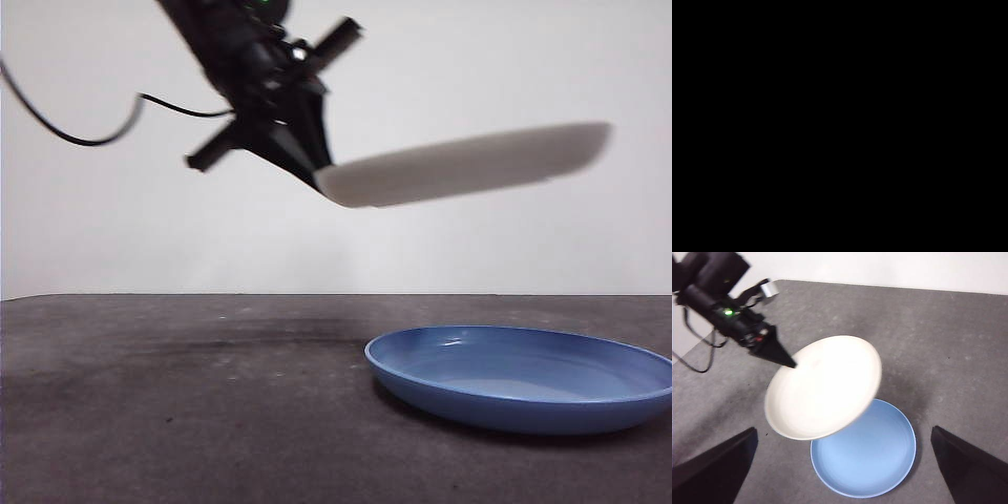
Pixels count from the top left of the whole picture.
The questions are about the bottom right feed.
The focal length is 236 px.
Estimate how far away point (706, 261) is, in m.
0.32
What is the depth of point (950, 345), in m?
0.59
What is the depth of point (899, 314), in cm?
71.3
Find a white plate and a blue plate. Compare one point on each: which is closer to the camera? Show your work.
White plate: at (825, 388), depth ≈ 38.1 cm
Blue plate: at (871, 457), depth ≈ 44.6 cm
Depths: 38.1 < 44.6
Answer: white plate
